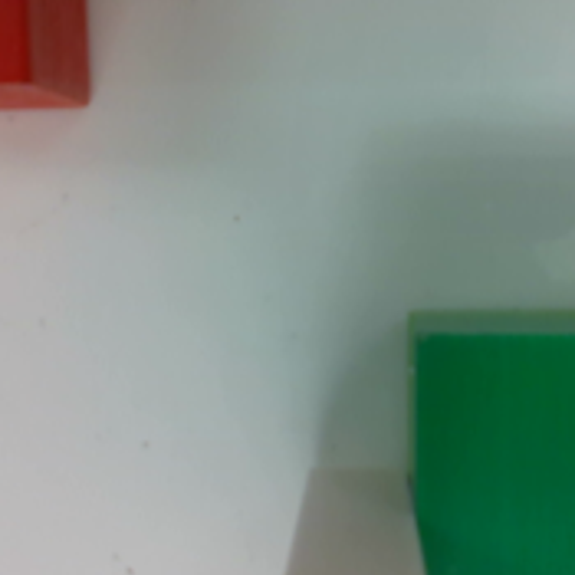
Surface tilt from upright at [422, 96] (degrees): 90°
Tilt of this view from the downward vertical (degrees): 7°
